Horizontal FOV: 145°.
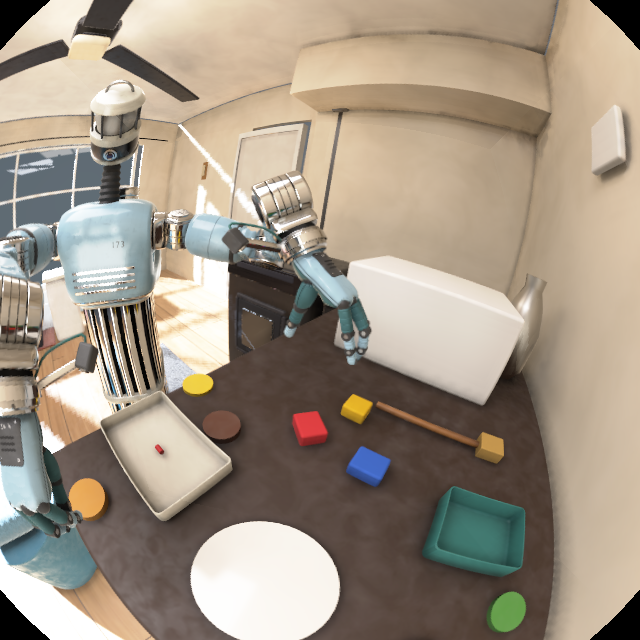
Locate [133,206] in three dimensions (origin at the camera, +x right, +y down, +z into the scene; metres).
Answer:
(-0.465, -0.283, 0.464)

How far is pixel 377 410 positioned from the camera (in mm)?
520

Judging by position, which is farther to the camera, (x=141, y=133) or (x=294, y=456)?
(x=141, y=133)

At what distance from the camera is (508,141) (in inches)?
42.99

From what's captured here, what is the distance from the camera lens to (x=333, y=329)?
863 millimetres

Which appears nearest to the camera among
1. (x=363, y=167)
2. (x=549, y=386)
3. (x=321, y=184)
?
(x=549, y=386)

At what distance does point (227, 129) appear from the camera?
2451 millimetres

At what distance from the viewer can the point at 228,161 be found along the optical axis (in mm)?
2580

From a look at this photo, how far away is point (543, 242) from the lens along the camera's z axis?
34.49 inches

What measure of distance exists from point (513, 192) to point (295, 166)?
189.5 cm

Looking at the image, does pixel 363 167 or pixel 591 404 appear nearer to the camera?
pixel 591 404

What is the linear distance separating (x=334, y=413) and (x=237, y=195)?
112.63 inches

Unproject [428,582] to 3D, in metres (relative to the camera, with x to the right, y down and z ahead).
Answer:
(0.146, 0.353, 0.182)

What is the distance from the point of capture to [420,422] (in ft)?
1.559

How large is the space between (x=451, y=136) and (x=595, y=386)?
1809 millimetres

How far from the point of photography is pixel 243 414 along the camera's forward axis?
0.451m

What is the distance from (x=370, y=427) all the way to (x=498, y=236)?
165.2cm

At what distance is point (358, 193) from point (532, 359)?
5.508ft

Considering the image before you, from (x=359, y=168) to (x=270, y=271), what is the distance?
120.1 centimetres

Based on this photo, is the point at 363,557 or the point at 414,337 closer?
the point at 363,557

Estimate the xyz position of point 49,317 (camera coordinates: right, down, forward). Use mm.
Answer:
(-2943, -27, 1601)

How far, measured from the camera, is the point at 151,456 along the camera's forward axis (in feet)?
1.004

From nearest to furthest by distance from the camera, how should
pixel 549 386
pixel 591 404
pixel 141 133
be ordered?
pixel 591 404 < pixel 549 386 < pixel 141 133
